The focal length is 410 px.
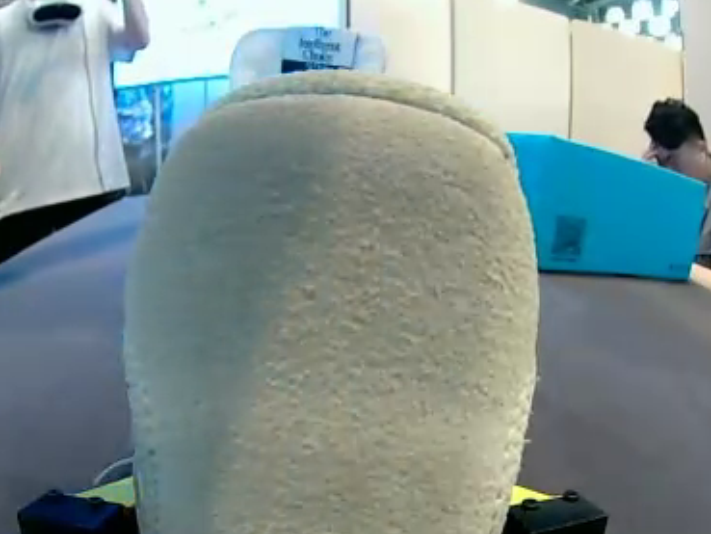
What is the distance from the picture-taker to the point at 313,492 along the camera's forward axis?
0.047 m

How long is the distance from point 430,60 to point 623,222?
191.5 centimetres

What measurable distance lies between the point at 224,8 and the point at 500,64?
4.936ft

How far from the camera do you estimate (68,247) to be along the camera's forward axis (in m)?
0.444

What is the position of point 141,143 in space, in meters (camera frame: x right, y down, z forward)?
(-1.124, -0.708, 1.914)

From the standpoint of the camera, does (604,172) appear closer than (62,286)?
No

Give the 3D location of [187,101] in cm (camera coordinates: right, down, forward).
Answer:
(-82.4, -88.0, 184.0)

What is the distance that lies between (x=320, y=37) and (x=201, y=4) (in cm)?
186.1

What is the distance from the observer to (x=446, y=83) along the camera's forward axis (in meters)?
2.061

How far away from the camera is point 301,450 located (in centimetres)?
4.8

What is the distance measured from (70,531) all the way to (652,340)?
1.194ft

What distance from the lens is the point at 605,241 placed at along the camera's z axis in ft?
1.308

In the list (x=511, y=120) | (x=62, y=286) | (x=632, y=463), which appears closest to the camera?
(x=632, y=463)

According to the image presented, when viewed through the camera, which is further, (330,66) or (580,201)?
(580,201)

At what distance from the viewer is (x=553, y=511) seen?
0.070m

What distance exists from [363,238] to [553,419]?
173mm

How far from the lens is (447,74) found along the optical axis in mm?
2048

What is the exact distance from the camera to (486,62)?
2.057 m

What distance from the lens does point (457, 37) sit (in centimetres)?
199.9

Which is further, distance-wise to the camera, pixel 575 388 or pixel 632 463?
pixel 575 388

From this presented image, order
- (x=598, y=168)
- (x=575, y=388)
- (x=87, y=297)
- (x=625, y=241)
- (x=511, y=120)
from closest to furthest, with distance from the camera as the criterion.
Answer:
(x=575, y=388)
(x=87, y=297)
(x=598, y=168)
(x=625, y=241)
(x=511, y=120)

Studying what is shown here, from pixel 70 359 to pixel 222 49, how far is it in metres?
1.801

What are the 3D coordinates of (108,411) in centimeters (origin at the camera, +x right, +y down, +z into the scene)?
(-11.6, 6.6, 15.8)
